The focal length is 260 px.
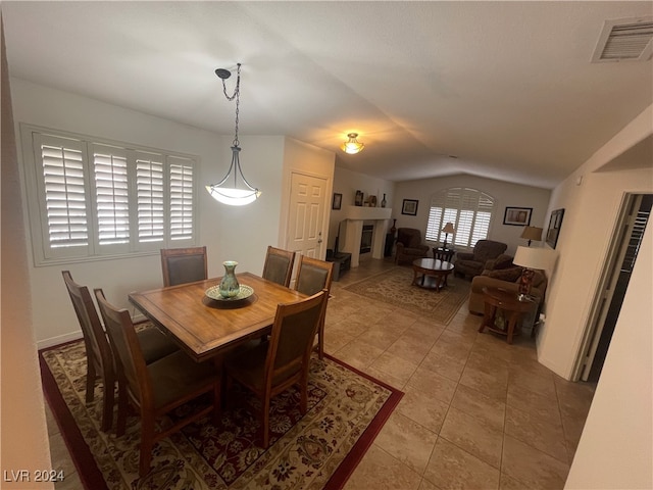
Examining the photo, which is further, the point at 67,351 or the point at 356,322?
the point at 356,322

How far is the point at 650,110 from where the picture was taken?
58.2 inches

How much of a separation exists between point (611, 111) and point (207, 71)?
9.03ft

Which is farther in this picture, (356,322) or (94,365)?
(356,322)

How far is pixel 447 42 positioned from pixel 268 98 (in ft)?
5.29

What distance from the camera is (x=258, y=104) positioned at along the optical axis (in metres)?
2.54

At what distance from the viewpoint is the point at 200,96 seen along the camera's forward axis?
2.37m

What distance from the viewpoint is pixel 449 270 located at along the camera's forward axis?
4914 millimetres

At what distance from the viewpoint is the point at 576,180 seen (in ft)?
9.99

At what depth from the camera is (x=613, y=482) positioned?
33.3 inches

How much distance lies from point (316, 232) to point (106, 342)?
10.5 ft

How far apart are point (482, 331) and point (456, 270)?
2.86 m

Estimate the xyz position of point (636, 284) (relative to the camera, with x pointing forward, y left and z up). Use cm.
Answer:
(92, -110, -14)

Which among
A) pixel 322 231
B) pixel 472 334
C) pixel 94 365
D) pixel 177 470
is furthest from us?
pixel 322 231

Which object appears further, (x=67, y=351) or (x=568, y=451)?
(x=67, y=351)

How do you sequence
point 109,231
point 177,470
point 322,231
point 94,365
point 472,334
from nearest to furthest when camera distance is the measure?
point 177,470, point 94,365, point 109,231, point 472,334, point 322,231

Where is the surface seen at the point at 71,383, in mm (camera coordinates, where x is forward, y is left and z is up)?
(2055, 2013, -1093)

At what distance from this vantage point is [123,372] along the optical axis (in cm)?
155

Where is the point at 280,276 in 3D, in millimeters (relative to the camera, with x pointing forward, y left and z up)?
(2803, 501, -336)

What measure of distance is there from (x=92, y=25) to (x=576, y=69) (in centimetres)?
259

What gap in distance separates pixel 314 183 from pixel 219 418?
3248 millimetres

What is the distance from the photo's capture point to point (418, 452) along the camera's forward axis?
1720 millimetres

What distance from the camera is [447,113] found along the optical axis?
230 cm
